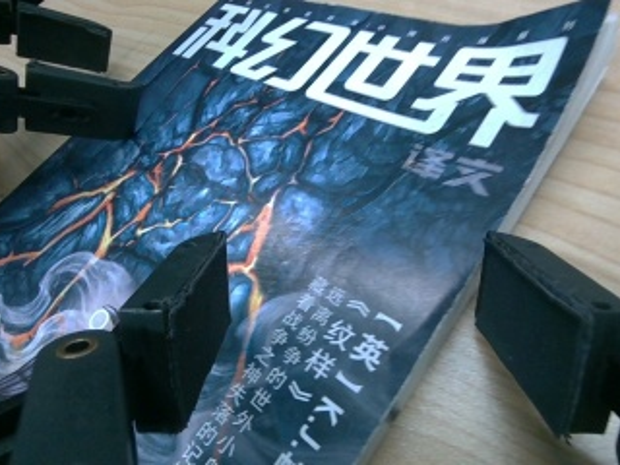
* **camera depth of the spot at 74,154:** 18.8 centimetres
* **measured depth of the magazine at 297,194:** 13.6 centimetres
* **the spot at 31,328 distance from viewpoint:** 14.1 centimetres
* **which nearer the spot at 564,31 or the spot at 28,328:** the spot at 564,31
* **depth at the spot at 372,146:** 13.7 centimetres
* **deeper object, the spot at 33,117 vs the spot at 394,334:** the spot at 33,117
